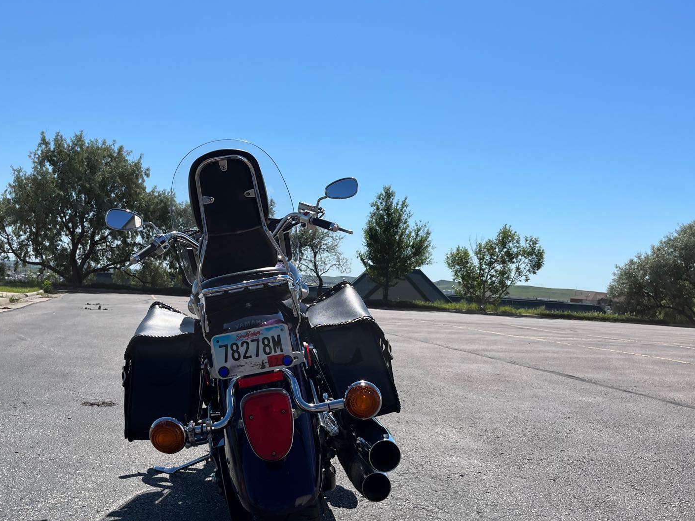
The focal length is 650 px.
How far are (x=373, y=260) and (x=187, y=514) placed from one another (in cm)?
4262

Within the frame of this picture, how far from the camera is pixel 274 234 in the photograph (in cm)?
334

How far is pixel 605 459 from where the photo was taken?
15.9 feet

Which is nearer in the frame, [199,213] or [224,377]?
[224,377]

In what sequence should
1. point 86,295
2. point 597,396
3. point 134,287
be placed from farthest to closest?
point 134,287 → point 86,295 → point 597,396

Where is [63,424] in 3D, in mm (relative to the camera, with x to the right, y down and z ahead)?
(-2350, 1358, 5201)

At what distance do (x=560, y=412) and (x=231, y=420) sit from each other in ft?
15.4

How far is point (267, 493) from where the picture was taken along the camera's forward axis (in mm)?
2480

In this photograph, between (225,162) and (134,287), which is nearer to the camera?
(225,162)

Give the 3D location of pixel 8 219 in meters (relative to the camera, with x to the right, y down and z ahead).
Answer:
(-24.69, -3.02, 46.27)

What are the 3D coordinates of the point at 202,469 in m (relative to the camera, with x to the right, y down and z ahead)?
(-0.98, 1.41, 4.28)

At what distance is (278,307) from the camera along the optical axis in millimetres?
3045

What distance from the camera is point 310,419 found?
274 cm

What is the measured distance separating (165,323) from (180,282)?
247 mm

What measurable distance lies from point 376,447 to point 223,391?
75cm

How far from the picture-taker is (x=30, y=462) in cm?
419

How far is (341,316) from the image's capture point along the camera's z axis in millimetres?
3456

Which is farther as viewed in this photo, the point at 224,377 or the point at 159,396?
the point at 159,396

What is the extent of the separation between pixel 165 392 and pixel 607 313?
51.1 metres

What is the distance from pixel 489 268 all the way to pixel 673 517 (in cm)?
4558

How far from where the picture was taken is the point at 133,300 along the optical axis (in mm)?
27502

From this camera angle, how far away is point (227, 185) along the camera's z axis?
331 cm

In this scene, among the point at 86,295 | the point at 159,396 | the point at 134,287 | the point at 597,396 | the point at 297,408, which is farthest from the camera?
the point at 134,287
